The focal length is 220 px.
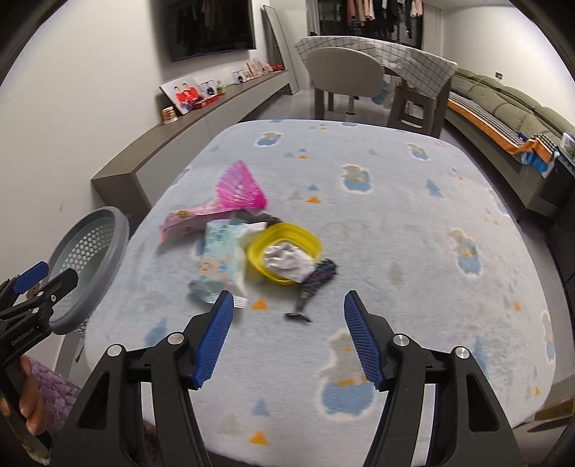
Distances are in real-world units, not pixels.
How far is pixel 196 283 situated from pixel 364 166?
341 mm

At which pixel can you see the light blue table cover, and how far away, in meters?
(413, 252), 0.247 meters

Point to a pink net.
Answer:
(239, 189)

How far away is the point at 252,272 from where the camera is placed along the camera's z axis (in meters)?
0.244

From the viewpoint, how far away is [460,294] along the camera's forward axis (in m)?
0.201

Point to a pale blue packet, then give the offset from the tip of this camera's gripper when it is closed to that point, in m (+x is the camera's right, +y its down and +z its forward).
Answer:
(221,262), offset (-0.068, -0.019, 0.084)

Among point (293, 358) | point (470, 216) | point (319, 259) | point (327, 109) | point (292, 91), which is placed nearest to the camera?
point (293, 358)

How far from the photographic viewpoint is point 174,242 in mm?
280

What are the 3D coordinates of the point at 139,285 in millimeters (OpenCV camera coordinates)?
(-193, 52, 236)

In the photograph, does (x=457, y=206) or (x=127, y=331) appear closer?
(x=127, y=331)

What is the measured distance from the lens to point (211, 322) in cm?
8.8

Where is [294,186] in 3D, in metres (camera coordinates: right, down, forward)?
(0.010, -0.092, 0.340)

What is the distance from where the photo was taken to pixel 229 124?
1.194 m

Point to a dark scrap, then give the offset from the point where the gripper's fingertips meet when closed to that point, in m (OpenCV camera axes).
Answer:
(316,284), offset (0.027, 0.003, 0.090)

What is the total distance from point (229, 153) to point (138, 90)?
35.70 inches

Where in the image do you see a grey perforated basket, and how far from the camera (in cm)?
[118, 234], 26.9 cm

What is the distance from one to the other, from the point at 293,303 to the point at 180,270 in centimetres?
14.5

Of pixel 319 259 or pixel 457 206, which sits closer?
pixel 319 259

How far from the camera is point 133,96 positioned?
2.291ft

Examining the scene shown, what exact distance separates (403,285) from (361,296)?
0.052 metres

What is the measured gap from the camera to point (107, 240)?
372 mm

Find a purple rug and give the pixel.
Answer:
(54,395)

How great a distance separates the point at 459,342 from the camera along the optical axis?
0.166m
